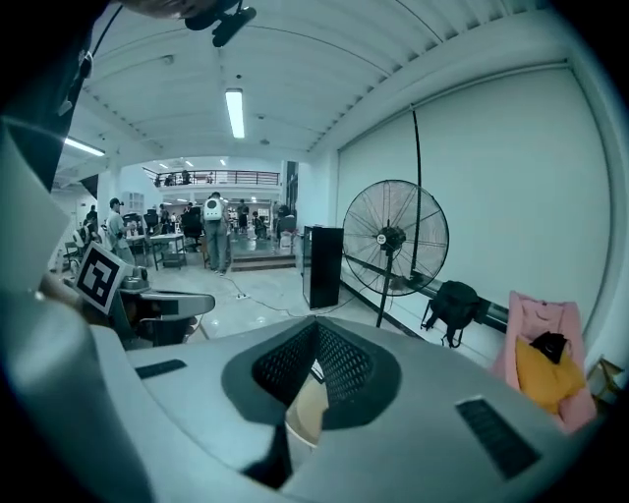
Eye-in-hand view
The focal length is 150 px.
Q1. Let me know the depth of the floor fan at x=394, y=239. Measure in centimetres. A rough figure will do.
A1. 96

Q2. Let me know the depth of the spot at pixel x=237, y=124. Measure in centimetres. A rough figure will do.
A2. 173

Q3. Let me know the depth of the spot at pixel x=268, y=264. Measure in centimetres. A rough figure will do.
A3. 347

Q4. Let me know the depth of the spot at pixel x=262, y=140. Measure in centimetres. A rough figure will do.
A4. 241

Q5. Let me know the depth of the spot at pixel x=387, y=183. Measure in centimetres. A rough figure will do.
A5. 90

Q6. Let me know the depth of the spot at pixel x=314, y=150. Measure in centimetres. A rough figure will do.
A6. 342

